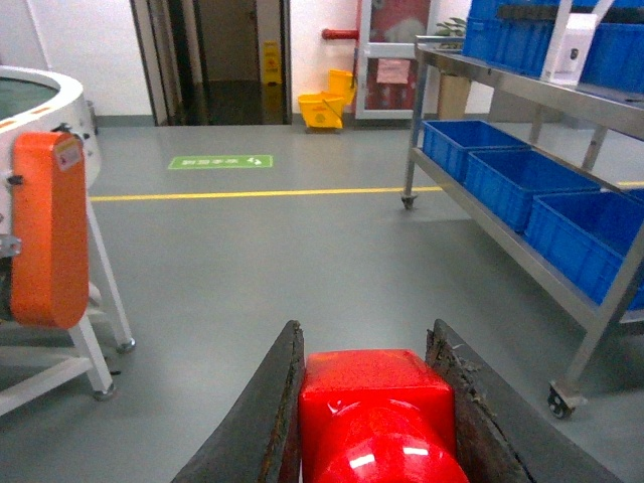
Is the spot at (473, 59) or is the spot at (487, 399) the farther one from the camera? the spot at (473, 59)
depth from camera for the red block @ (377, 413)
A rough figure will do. about 76 mm
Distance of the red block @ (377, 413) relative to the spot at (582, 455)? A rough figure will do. about 33 mm
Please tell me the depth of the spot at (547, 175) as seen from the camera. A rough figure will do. about 1700 mm
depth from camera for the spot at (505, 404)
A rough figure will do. about 68 mm
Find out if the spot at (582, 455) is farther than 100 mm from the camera nope
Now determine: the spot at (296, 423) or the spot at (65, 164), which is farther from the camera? the spot at (65, 164)
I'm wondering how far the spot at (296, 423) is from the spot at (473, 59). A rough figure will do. about 2007 mm
